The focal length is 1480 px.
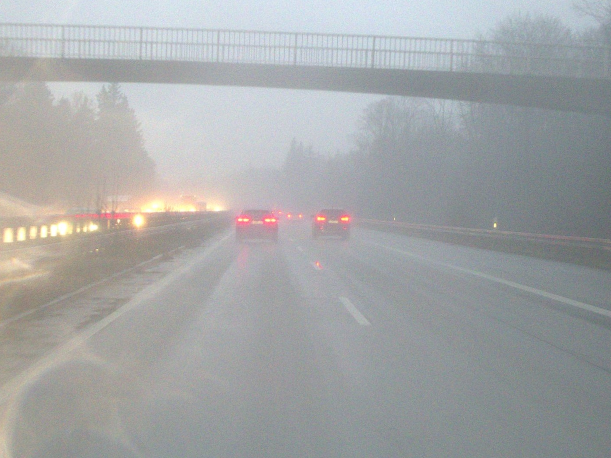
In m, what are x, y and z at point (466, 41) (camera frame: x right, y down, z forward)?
(4.61, -5.34, 42.40)

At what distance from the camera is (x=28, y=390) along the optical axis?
12.4 m

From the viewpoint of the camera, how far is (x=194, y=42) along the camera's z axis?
45.8 m

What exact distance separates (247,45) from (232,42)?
458mm

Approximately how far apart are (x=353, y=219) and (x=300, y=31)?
34352 mm

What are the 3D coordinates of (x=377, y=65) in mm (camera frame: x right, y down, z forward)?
(2066, -4648, 42378)

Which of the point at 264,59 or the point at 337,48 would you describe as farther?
the point at 337,48

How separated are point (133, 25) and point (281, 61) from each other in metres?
4.33

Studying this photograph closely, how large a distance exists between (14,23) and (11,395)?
102ft

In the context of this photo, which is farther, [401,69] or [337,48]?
[337,48]

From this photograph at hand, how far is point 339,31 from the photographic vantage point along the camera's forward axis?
42313 mm

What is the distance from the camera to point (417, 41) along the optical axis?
42189mm

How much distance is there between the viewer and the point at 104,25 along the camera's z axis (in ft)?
138

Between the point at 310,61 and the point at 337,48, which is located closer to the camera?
the point at 310,61

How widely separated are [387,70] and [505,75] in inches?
132

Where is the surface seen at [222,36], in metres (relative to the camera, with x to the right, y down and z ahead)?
(-2.36, -5.45, 42.11)

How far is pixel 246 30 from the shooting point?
4209 cm

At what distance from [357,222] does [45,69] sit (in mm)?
34993

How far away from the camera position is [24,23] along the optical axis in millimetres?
42058

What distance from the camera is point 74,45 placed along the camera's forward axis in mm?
42006

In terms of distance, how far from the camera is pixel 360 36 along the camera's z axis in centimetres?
4222
